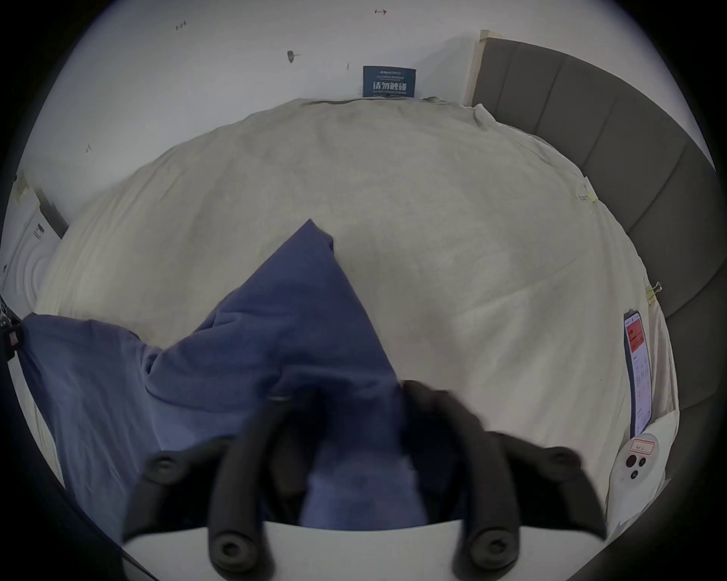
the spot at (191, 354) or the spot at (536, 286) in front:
the spot at (191, 354)
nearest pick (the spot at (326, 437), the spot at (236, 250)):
the spot at (326, 437)
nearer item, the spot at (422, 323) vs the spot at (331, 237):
the spot at (422, 323)
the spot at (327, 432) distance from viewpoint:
3.9 inches
